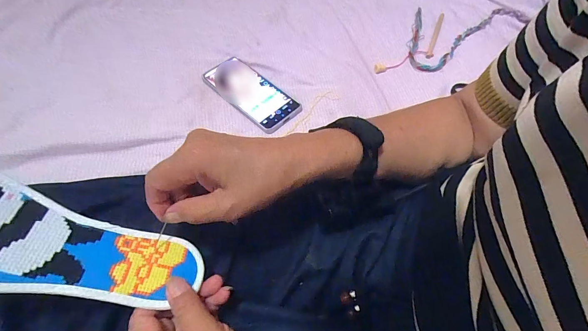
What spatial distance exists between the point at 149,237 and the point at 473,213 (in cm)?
25.4

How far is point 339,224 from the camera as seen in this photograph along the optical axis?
11.71 inches

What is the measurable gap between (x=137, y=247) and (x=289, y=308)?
14.5 centimetres

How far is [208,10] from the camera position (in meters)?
0.623

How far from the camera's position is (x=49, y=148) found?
1.340 ft

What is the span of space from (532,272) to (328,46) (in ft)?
1.721

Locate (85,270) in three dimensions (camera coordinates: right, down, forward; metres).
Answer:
(-0.149, 0.075, 0.224)

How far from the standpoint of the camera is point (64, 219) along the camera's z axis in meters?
0.231

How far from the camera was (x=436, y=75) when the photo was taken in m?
0.556

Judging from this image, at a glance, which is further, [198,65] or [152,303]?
[198,65]

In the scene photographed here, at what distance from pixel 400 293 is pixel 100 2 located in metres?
0.717

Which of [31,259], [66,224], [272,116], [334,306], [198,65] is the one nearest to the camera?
[31,259]

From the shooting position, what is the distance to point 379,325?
251 mm

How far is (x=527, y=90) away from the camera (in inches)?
9.20

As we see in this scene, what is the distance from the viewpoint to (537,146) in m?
0.171

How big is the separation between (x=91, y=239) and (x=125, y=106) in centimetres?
29.3

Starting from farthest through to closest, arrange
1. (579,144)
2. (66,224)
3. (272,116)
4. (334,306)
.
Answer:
(272,116)
(334,306)
(66,224)
(579,144)

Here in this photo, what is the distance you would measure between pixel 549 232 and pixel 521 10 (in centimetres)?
73.2

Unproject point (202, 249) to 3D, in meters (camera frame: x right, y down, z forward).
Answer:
(-0.084, 0.078, 0.289)

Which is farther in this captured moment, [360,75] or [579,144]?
[360,75]

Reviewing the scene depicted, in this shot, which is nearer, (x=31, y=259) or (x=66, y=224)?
(x=31, y=259)

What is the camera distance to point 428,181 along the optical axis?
31.5 cm

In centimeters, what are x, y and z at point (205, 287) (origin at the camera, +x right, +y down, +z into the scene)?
(-7.4, 10.1, 26.0)
